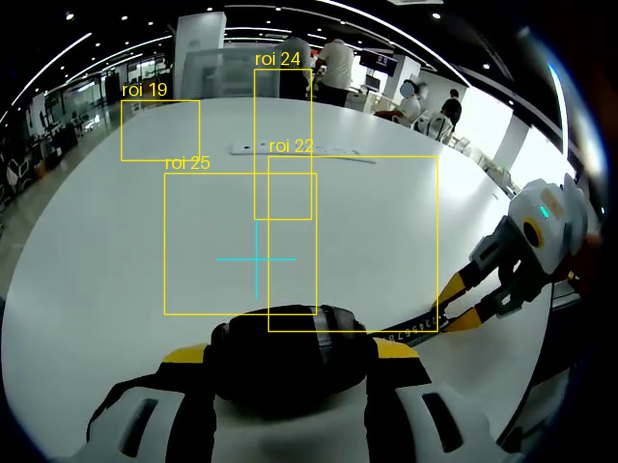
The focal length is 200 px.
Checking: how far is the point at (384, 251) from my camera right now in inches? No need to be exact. About 9 inches.
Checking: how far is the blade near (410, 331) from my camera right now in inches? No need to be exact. About 6 inches.
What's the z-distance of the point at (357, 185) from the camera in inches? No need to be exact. About 12 inches.
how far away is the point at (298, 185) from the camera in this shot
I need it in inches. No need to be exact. About 11 inches.
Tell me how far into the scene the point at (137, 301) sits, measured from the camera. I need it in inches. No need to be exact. About 5 inches.
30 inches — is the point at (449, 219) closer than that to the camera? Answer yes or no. Yes.
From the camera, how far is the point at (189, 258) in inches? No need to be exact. About 7 inches.
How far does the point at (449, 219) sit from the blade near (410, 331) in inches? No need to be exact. About 11 inches.
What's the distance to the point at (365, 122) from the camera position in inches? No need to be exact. About 25 inches.
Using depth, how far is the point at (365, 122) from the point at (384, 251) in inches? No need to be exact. About 25 inches.
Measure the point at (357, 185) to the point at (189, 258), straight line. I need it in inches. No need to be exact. About 10 inches.
